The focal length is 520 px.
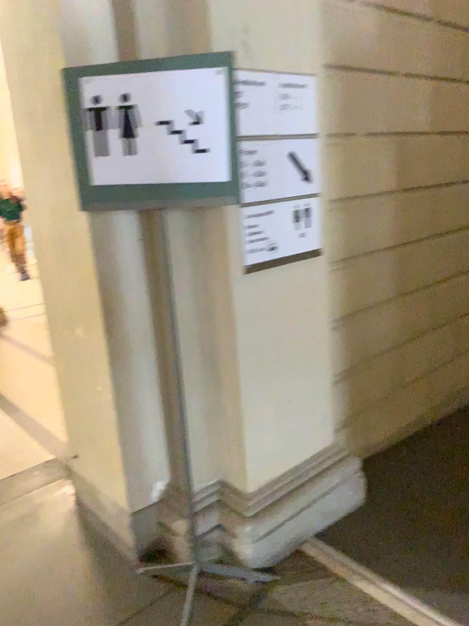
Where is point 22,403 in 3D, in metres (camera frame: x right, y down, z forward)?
(-1.54, 0.67, 3.76)

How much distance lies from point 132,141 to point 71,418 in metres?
1.32

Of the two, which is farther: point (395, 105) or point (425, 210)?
point (425, 210)

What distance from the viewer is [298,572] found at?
200 cm

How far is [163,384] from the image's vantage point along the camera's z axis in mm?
2055

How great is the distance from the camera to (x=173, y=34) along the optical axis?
170 cm

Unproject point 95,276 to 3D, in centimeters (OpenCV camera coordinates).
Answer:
(-50, -12, 186)

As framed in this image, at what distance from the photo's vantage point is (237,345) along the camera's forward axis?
189cm

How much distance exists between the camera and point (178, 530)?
2107mm

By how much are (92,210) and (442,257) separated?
2.25 m

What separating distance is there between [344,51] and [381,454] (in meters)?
2.05

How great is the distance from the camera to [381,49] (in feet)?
8.07

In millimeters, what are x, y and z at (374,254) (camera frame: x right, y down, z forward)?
(706, -290, 2658)

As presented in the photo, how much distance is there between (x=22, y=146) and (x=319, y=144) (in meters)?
1.15

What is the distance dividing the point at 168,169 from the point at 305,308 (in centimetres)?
87

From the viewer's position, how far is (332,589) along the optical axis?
1903 millimetres

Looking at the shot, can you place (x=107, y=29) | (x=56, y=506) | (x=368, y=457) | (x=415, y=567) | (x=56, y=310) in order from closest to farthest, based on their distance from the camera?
(x=107, y=29)
(x=415, y=567)
(x=56, y=310)
(x=56, y=506)
(x=368, y=457)

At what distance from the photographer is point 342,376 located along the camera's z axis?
102 inches

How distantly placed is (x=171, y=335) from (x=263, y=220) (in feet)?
1.75

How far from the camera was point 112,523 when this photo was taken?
2275 mm

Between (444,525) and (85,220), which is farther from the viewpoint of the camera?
(444,525)

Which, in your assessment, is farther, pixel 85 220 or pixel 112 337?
pixel 112 337

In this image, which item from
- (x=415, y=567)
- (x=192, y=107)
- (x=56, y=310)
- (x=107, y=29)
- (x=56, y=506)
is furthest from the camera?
(x=56, y=506)
